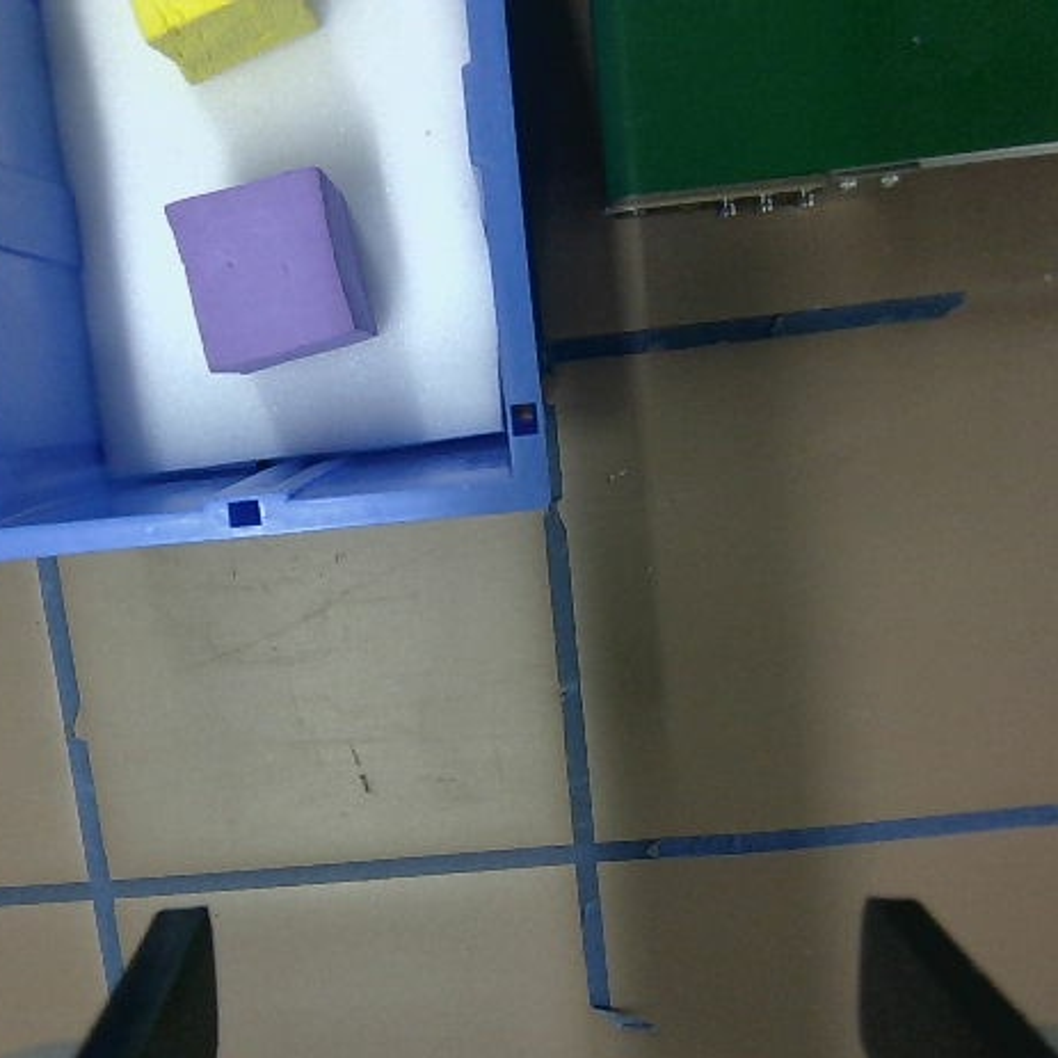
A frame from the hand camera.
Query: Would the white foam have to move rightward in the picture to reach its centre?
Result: yes
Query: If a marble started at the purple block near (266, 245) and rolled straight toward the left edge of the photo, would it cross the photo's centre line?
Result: no
